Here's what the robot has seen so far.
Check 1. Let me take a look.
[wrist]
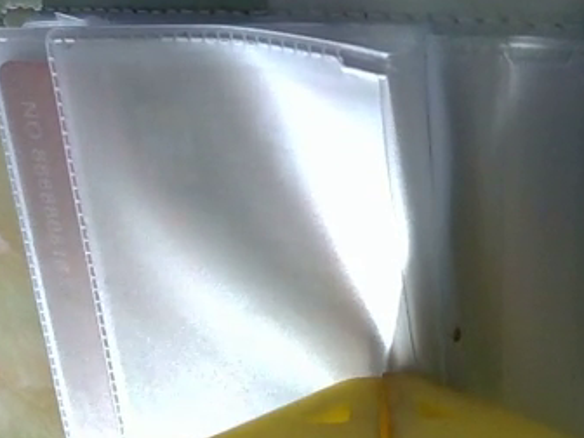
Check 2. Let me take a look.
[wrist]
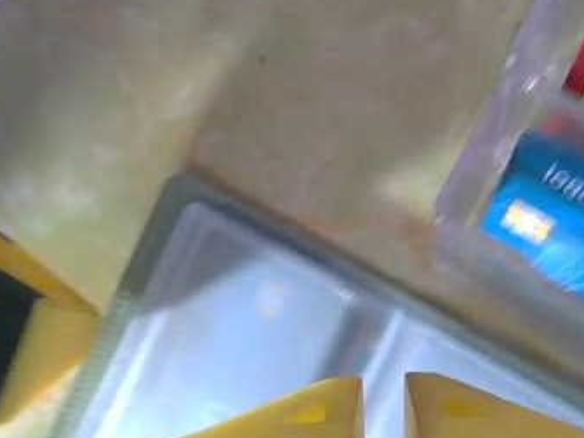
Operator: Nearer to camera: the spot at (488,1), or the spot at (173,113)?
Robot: The spot at (488,1), I think.
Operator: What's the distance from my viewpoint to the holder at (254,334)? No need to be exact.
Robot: It's about 20 cm away.
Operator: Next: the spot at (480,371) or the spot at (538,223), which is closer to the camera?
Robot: Closer: the spot at (538,223)
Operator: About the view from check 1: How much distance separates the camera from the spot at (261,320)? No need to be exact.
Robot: About 10 cm from the camera.
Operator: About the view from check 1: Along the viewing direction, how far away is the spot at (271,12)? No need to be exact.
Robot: Approximately 9 cm.
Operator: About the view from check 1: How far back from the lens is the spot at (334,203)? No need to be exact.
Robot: Roughly 9 cm.
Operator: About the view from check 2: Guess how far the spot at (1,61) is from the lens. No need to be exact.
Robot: It's roughly 25 cm from the lens.
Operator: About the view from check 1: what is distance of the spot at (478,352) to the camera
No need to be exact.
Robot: That's 8 cm.
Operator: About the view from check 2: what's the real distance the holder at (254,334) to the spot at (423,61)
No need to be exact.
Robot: 9 cm
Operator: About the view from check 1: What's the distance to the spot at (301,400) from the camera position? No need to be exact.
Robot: The camera is 8 cm from the spot at (301,400).
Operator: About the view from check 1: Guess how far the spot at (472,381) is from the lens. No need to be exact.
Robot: 9 cm or so.
